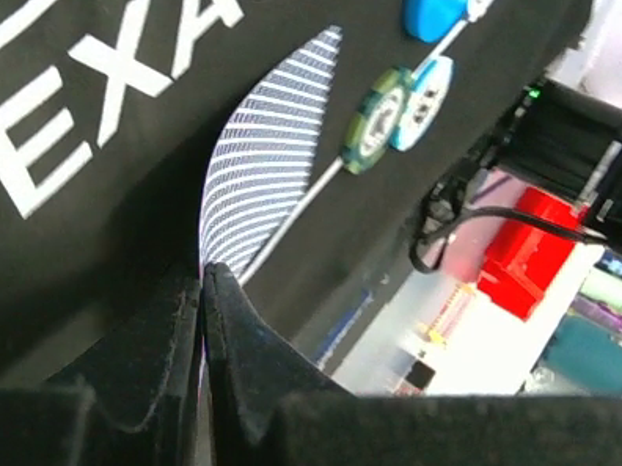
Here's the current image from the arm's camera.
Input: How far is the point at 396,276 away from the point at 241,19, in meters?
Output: 0.305 meters
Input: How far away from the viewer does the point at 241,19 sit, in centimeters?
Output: 13.5 centimeters
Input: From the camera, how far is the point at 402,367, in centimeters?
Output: 76.0 centimeters
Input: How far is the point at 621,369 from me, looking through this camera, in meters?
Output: 2.551 meters
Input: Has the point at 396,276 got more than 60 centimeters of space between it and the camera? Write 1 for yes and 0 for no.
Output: 0
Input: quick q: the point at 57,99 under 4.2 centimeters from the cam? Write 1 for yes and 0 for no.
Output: 0
